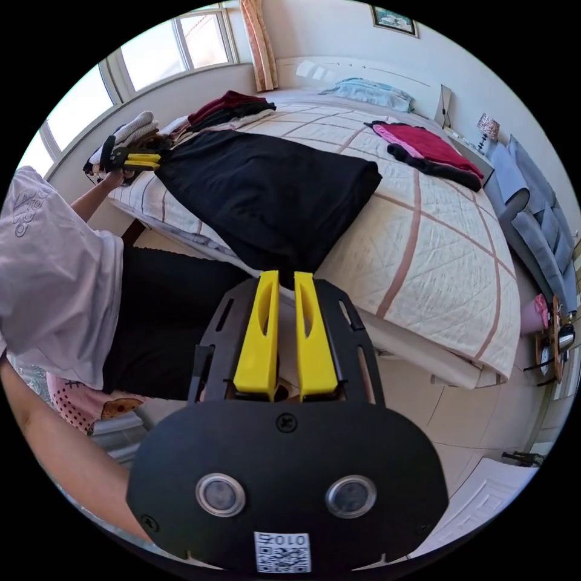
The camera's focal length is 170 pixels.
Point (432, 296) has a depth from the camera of six inches.
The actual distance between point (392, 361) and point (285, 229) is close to twenty-seven inches.
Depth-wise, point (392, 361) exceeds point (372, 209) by sixteen inches.
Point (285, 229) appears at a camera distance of eight inches.
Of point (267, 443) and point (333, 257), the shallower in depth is point (267, 443).
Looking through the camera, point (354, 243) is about seven inches away.
